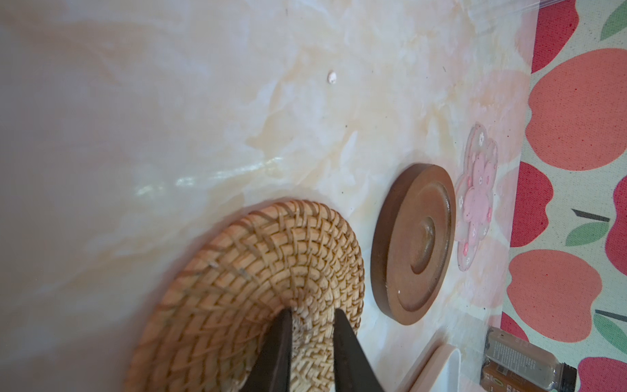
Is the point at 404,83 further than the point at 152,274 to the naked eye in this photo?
Yes

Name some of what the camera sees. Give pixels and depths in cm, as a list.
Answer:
- small bottle (521, 363): 38.1 cm

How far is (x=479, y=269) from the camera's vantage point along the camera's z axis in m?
0.326

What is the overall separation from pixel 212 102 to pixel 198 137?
1.1 centimetres

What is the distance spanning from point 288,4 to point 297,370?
0.463ft

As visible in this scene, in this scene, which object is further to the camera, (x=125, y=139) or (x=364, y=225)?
(x=364, y=225)

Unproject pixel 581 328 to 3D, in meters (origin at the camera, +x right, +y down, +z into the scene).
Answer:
(0.529, 0.245, 0.460)

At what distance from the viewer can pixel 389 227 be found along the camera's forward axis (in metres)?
0.136

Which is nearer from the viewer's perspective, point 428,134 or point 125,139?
point 125,139

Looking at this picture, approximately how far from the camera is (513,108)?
341 mm

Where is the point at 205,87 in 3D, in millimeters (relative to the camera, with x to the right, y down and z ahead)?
(-34, -32, 70)

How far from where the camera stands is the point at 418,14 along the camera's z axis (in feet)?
0.467

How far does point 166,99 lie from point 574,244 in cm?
66.8

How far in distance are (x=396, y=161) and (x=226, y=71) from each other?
112 mm

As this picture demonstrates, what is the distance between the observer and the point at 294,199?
0.323ft

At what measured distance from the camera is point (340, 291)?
0.116 m

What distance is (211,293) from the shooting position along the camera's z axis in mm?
75

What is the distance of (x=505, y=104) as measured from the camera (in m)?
0.307
